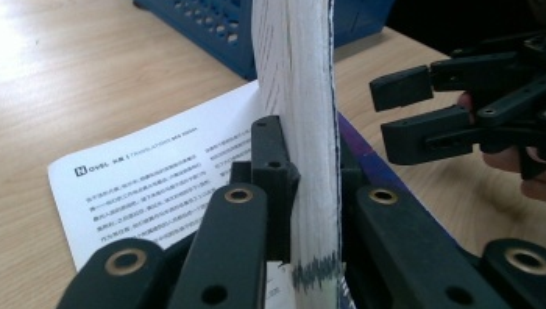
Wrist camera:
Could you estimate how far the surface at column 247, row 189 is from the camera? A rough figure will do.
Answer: 8 cm, roughly.
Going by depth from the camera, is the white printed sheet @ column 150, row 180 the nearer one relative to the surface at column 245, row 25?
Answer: yes
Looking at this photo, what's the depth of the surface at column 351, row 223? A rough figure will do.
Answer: The camera is 8 cm from the surface at column 351, row 223.
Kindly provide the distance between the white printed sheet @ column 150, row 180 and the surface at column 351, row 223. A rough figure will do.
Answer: Estimated: 17 cm.
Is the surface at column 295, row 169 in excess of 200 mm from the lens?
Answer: no
